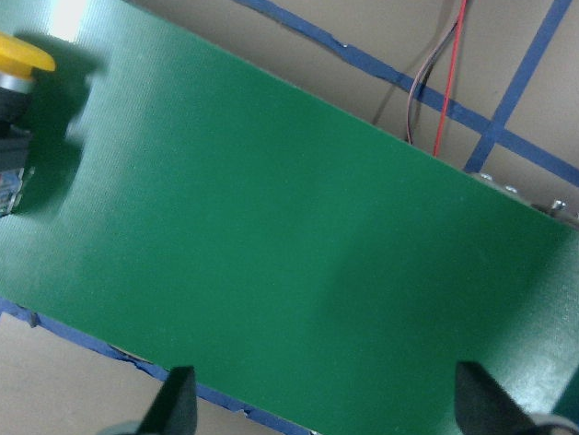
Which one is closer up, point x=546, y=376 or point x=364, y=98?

point x=546, y=376

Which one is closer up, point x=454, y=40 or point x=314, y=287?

point x=314, y=287

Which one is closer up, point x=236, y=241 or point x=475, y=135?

point x=236, y=241

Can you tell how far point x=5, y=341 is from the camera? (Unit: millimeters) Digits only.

284

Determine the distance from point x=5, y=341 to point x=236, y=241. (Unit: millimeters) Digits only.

197

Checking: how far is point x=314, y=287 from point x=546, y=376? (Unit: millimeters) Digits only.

129

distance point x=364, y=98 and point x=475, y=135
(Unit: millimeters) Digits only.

73

